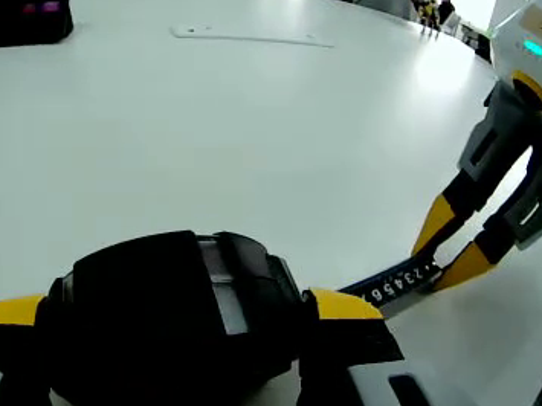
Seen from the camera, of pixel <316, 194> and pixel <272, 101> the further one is pixel <272, 101>.
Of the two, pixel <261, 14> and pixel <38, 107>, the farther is pixel <261, 14>.
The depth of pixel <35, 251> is 149 millimeters.
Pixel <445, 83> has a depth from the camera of 641 millimeters.
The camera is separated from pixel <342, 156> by 298 millimeters.
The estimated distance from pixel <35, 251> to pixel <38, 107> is 166 millimeters.
